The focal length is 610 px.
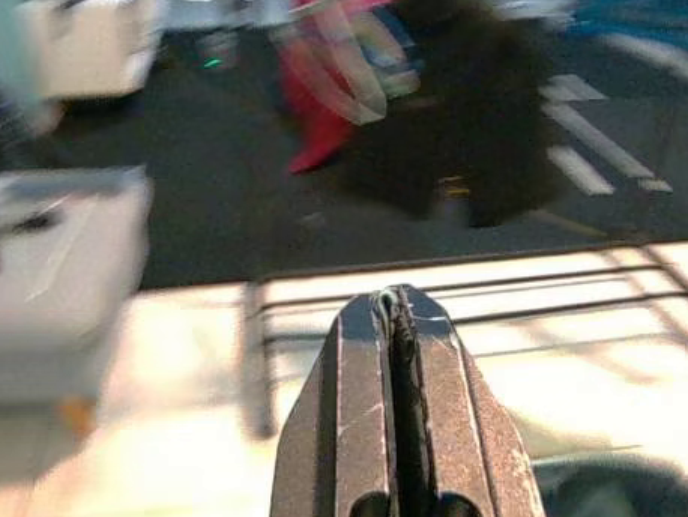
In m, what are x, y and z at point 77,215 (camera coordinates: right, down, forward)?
(-0.472, -0.077, 1.060)

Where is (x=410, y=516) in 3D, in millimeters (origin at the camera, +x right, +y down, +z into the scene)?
(8, 30, 71)

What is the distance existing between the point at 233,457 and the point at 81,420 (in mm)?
274

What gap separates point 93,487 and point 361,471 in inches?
41.84

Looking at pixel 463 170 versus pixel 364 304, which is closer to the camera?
pixel 364 304

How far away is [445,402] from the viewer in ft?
0.251

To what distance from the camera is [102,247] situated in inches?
39.82

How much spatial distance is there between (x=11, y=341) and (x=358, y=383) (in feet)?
3.095

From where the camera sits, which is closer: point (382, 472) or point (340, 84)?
point (382, 472)

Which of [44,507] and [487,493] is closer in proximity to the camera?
[487,493]

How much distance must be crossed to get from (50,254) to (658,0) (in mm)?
1072

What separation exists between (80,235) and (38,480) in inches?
16.02

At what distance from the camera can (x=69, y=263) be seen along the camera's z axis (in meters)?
0.961

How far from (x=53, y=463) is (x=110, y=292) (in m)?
0.311

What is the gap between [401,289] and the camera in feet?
0.328

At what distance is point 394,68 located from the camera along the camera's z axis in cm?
82.3

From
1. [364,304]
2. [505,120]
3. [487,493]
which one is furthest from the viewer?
[505,120]

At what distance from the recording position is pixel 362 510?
66 mm

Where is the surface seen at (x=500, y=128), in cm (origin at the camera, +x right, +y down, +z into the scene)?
(23.3, -19.4, 89.3)

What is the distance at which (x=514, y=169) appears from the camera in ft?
3.019

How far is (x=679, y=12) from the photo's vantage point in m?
0.957

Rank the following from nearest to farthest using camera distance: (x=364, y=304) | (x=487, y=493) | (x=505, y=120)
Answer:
(x=487, y=493) < (x=364, y=304) < (x=505, y=120)

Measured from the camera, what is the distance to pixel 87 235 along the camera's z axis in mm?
1020
